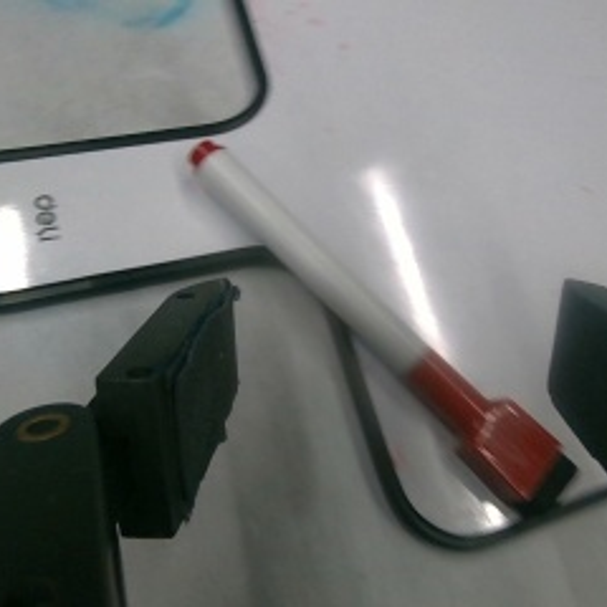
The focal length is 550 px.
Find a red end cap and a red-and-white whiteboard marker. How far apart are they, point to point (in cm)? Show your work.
Red end cap: at (208, 145), depth ≈ 14.2 cm
Red-and-white whiteboard marker: at (509, 448), depth ≈ 12.7 cm
Offset in the image plane ≈ 10.5 cm
Depth offset = 14.2 - 12.7 = 1.5 cm
Total distance = √(offset in the image plane² + depth offset²) = √(10.5² + 1.5²) = 10.6 cm
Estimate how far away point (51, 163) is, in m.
0.136
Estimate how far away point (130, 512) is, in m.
0.071
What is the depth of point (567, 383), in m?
0.098
